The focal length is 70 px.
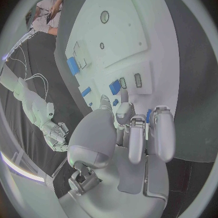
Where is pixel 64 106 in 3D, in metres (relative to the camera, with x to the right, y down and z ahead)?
(-0.676, -0.038, 0.864)

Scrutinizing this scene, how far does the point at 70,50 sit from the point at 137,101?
300 millimetres

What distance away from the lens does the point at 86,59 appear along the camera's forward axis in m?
0.158

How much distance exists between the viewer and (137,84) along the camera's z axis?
0.117m

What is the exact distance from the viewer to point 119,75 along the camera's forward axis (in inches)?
5.30

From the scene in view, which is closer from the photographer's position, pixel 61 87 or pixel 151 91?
pixel 151 91

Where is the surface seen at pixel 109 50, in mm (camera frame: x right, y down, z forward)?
(0, -97, 114)

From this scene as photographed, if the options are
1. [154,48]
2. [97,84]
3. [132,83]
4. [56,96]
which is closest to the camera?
[154,48]

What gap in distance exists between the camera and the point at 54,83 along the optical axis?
0.699 m

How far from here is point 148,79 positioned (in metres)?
0.096

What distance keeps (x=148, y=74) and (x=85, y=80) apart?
0.771 ft

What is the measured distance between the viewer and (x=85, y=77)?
236 millimetres

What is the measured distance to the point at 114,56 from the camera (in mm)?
115

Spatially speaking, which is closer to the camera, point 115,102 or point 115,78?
point 115,78

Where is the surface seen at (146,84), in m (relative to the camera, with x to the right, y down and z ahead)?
(0.069, -0.037, 0.103)

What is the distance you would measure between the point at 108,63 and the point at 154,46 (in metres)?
0.096

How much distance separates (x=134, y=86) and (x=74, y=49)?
20.4 centimetres

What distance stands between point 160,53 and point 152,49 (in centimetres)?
1.5

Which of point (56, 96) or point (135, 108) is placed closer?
point (135, 108)

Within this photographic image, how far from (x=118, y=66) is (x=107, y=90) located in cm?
7.6

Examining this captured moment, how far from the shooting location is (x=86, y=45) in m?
0.146

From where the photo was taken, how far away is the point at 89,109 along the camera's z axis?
17.40 inches

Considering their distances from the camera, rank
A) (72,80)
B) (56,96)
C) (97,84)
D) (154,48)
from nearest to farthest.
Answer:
(154,48), (97,84), (72,80), (56,96)
